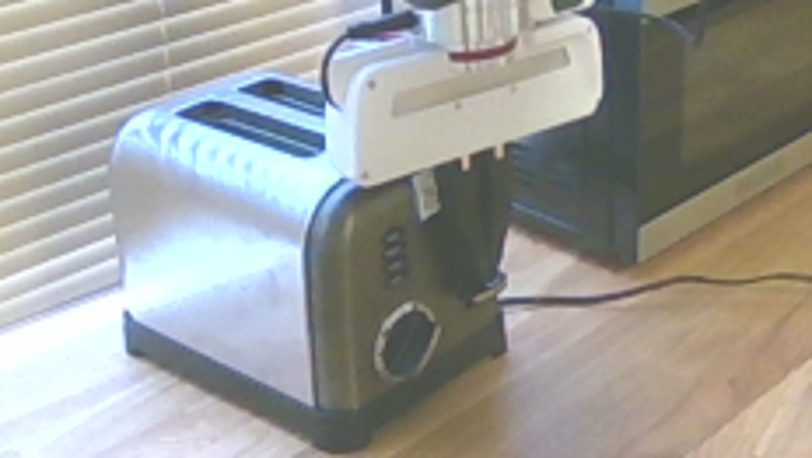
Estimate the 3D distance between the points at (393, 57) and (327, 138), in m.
0.07
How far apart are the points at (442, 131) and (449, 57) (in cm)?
4.6
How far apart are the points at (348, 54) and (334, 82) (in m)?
0.02
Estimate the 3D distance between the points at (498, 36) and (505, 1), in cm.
2.1
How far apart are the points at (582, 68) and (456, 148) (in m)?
0.11
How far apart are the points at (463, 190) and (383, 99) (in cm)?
9.7
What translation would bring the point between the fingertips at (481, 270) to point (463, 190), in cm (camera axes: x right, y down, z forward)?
-0.7, -5.3, -4.6
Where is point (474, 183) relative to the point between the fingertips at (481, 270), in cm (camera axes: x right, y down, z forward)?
-0.1, -5.7, -4.2
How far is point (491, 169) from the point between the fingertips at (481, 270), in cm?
7.6
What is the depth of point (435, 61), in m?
0.86
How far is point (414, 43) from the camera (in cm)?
85.9
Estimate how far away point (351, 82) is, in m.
0.83
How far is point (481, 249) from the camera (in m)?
0.94
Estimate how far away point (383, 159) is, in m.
0.85
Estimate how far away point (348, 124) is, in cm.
83.3
